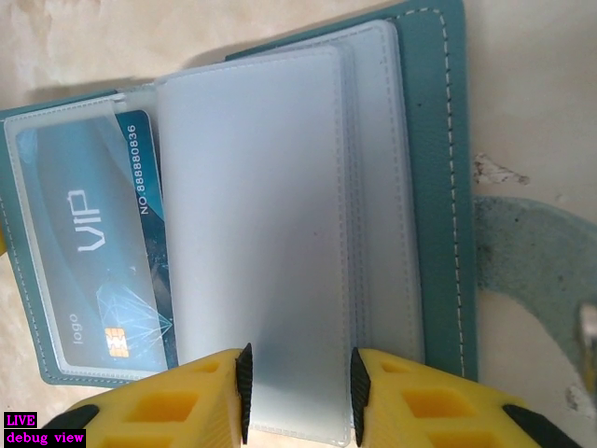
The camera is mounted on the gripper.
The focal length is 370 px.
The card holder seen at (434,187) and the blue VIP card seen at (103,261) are 104 mm apart.
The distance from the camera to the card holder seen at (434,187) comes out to 79 mm.
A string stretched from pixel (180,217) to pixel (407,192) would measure 59 mm.
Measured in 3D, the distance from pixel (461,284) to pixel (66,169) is 121 mm.
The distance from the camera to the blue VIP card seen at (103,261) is 120 mm.
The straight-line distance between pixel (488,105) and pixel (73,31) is 138 mm.
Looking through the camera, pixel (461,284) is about 80 mm away.
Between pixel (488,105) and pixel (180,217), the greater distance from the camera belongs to pixel (180,217).
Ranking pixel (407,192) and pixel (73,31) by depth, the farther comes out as pixel (73,31).
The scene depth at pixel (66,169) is 118 mm.
